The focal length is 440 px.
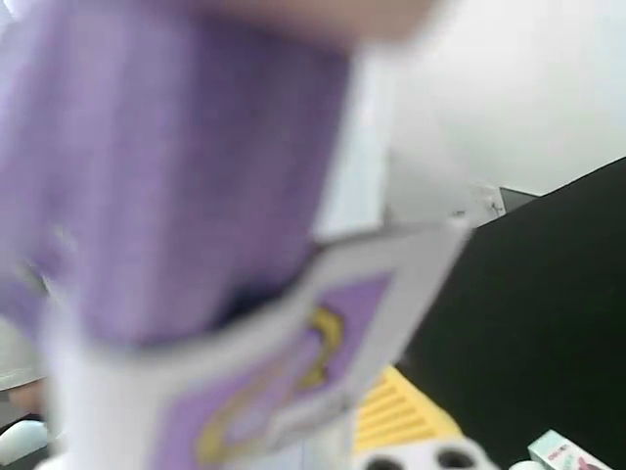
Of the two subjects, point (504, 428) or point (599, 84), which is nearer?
point (504, 428)

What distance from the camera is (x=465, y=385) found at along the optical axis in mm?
293

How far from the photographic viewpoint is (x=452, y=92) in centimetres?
124.2

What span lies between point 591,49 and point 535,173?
343 millimetres

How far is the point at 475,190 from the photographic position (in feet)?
4.399

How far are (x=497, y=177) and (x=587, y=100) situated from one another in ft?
1.250

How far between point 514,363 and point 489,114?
0.992 metres

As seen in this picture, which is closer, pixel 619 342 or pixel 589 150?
pixel 619 342

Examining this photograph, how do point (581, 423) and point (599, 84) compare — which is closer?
point (581, 423)

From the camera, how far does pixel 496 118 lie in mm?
1124

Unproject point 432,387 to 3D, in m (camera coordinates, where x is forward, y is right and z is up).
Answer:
(0.304, 0.089, -0.107)

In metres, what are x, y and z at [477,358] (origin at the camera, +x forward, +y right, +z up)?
(0.308, 0.121, -0.089)

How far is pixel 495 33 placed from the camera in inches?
39.49

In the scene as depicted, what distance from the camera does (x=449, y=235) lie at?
0.216ft

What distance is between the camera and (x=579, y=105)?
2.901 ft

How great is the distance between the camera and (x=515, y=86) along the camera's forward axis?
101.8 cm

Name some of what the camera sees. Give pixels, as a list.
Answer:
- pouch (175, 165)

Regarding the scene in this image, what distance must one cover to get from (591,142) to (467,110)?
375 millimetres
